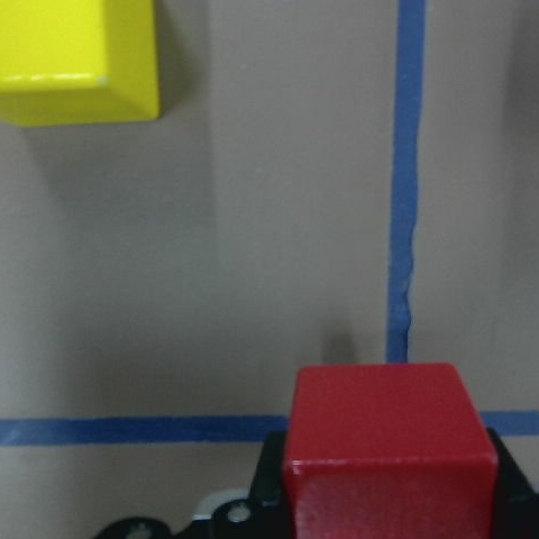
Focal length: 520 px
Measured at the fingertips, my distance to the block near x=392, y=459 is 0.039 metres.
